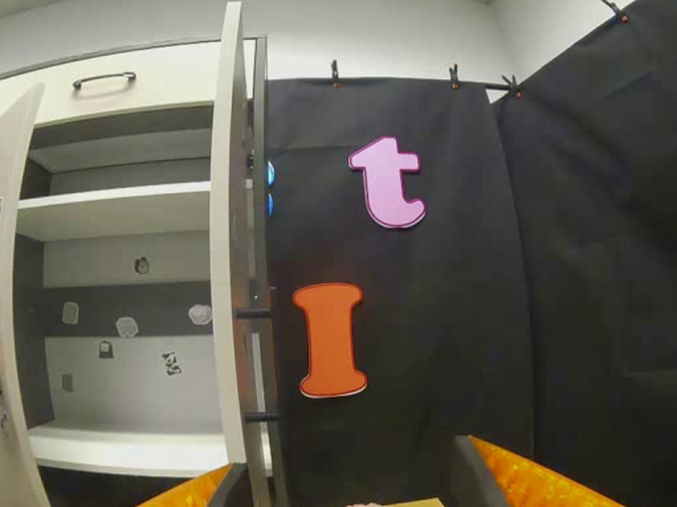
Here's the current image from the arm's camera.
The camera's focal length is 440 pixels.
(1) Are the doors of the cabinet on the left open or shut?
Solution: The cabinet doors are open.
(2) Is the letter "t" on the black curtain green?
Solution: No, it is pink.
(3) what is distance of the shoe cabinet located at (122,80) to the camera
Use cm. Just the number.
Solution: 56.5
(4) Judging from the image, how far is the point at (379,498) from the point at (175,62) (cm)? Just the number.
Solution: 109.8
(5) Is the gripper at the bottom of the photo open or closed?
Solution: It is open.
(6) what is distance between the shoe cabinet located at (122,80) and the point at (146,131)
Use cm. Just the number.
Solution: 11.1
